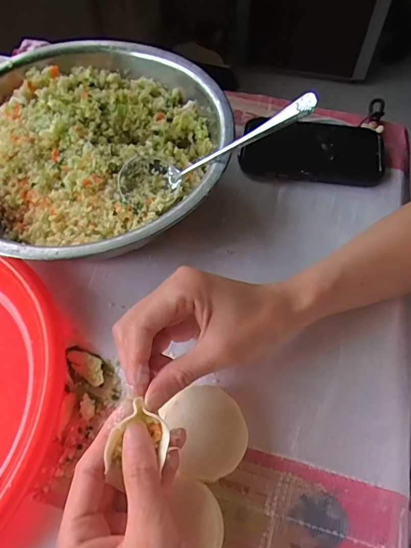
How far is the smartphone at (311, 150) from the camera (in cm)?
44.9
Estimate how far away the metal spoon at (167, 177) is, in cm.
34.4
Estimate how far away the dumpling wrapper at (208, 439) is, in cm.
29.4
